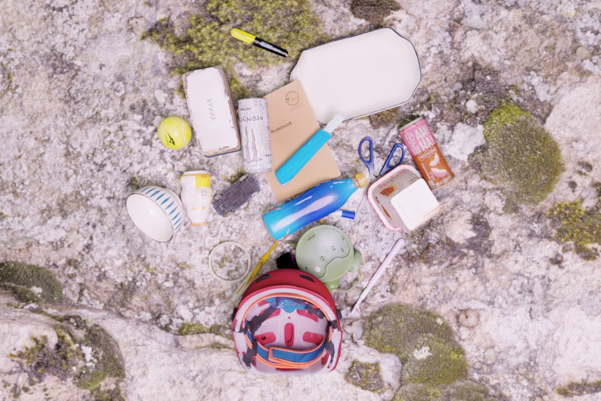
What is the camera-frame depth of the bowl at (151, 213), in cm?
100.5
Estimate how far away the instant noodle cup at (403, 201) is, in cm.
100.1
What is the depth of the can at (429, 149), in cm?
103.9
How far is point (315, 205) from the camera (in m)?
0.98
